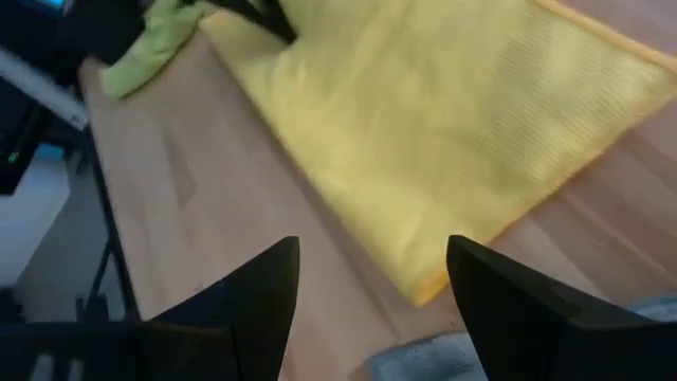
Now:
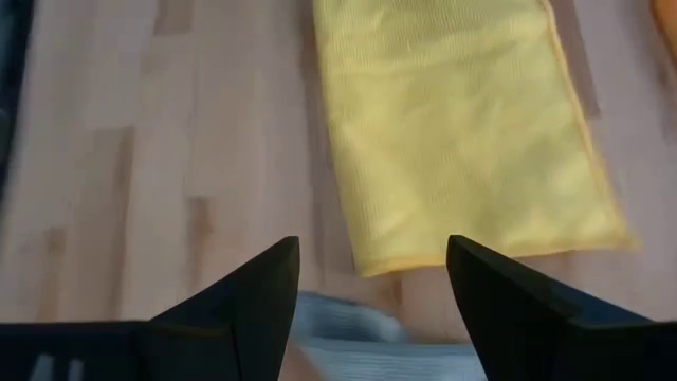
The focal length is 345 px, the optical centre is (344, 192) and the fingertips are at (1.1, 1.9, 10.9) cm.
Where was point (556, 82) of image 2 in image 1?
out of view
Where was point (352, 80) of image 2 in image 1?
[310, 135]
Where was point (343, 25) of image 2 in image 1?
[280, 100]
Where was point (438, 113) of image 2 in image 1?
[393, 107]
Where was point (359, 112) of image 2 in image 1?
[328, 158]
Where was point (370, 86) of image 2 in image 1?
[326, 128]
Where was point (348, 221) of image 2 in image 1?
[372, 259]
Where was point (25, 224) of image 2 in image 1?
out of view
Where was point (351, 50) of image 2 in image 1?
[296, 112]
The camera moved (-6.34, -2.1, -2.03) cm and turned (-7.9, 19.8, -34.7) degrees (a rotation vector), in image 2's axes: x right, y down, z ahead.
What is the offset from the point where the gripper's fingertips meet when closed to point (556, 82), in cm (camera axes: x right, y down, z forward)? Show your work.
Same point in image 1: out of view, so can't triangulate
Estimated depth ≈ 21.2 cm
Right of the camera ≈ 13.2 cm
Down from the camera ≈ -6.9 cm
From the fingertips = (right, down, depth) − fingertips = (13.2, -6.9, 21.2) − (1.1, 1.9, 10.9) = (12.1, -8.8, 10.3) cm
Between the fingers? no
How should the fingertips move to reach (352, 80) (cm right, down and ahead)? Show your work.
Same point in image 1: (310, 135)
Lens distortion: small
Without the rotation = (310, 135) rotated by (7.9, -19.8, 34.7) degrees = (245, 32)
Shift in x = 245 − 352 = -107 px
Pixels from centre = 245 − 344 = -99 px
Depth = (focal length × move right − pixels from centre × move ahead) / shift = (345 × (-6.34) − (-99) × (-2.03)) / (-107) = (-2187.3 − 200.97) / (-107) = -2388.27 / (-107) = 22.3 cm
Right of the camera = (x − centre x) × depth / focal length = (352 − 344) × 22.3 / 345 = 0.5 cm
Down from the camera = (y − centre y) × depth / focal length = (80 − 192) × 22.3 / 345 = -7.2 cm
From the fingertips = (right, down, depth) − fingertips = (0.5, -7.2, 22.3) − (1.1, 1.9, 10.9) = (-0.6, -9.1, 11.4) cm
Between the fingers? no
